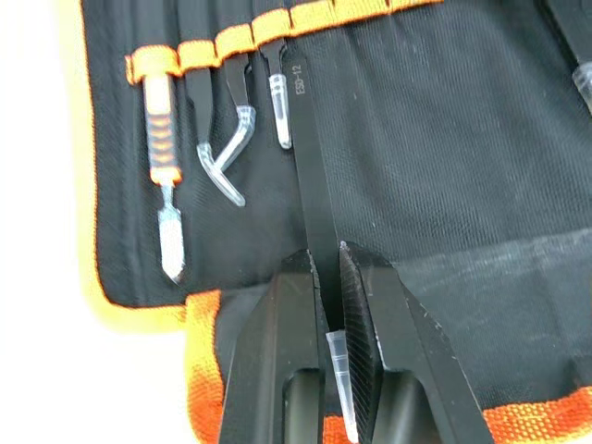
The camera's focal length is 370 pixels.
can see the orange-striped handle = yes
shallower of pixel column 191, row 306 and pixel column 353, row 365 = pixel column 353, row 365
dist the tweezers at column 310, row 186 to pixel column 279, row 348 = 61 mm
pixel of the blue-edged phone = no blue-edged phone in view
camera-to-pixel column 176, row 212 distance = 119 mm
